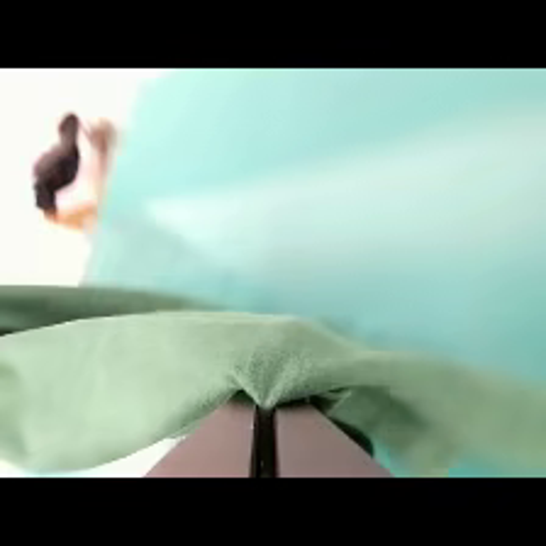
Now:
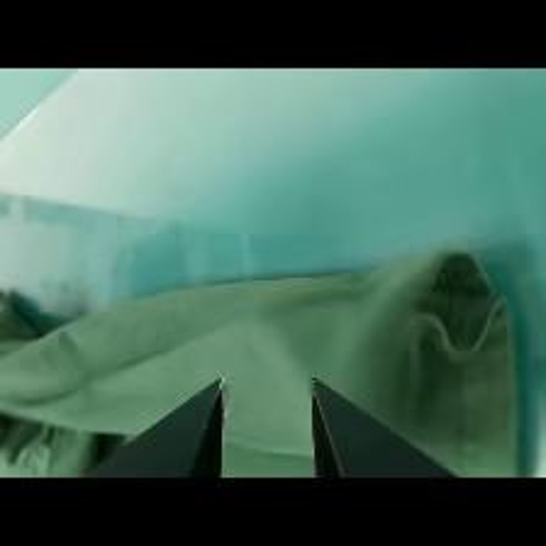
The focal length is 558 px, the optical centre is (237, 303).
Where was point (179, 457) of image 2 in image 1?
on the gripper
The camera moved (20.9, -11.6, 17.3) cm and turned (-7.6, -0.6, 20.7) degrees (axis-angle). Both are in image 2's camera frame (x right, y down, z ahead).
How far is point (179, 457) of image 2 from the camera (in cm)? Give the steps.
Match in image 1: it moves with the camera, so can't triangulate
Estimated depth ~ 11.7 cm
